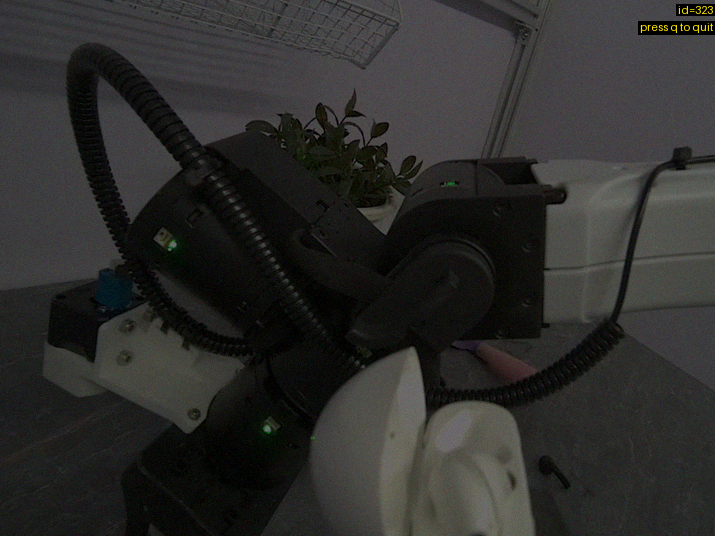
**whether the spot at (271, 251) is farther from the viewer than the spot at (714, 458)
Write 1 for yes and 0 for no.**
0

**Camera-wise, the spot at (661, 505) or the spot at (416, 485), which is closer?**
The spot at (416, 485)

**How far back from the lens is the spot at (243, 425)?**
226mm

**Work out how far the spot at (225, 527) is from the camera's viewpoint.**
224mm

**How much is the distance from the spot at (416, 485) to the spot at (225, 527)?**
182mm

